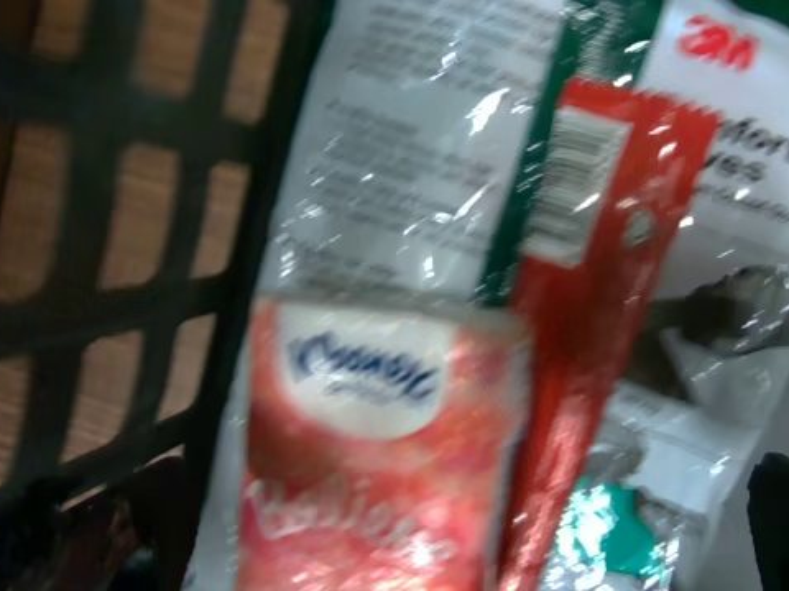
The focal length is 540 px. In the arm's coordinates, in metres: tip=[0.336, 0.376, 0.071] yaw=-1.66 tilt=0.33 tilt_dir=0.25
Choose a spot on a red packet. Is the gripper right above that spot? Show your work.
Red packet: pixel (630, 137)
Where the gripper would land: (477, 459)
Gap right in the image ≈ 0.030 m
Gap up in the image ≈ 0.065 m
Image right, in the arm's axes = (cos(yaw), sin(yaw)) = (cos(-1.66), sin(-1.66)) = (-0.089, -0.996)
Image up, in the arm's axes = (-sin(yaw), cos(yaw)) = (0.996, -0.089)
Move = gap right · image right + gap up · image up = 0.030 · (-0.089, -0.996) + 0.065 · (0.996, -0.089) = (0.062, -0.036) m
Target = tip + move = (0.336, 0.376) + (0.062, -0.036) = (0.398, 0.340) m
Length of the move = √(0.062² + (-0.036)²) = 0.072 m
Lined up (within 0.02 m)? 0.072 ≥ 0.02, so no
